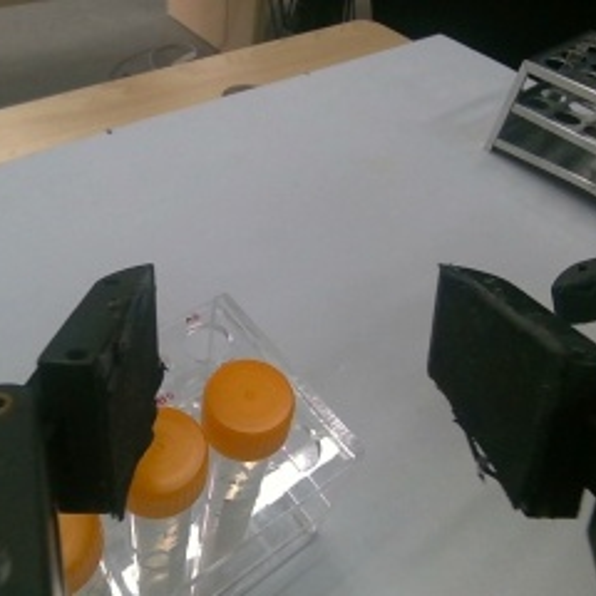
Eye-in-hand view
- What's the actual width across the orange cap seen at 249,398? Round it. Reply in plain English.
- That'd be about 2 cm.
